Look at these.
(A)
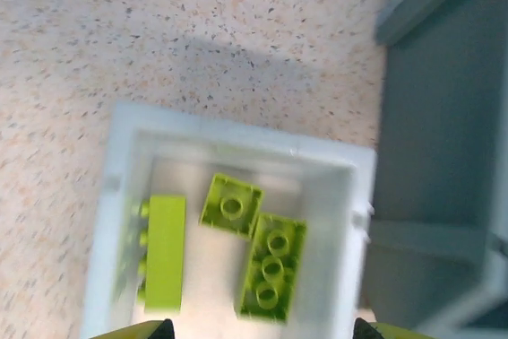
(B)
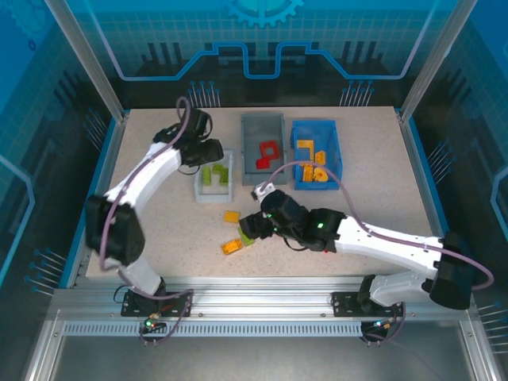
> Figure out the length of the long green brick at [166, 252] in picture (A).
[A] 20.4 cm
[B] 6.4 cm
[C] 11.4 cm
B
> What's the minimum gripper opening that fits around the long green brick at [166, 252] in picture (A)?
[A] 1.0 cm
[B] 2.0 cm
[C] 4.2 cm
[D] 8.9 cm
B
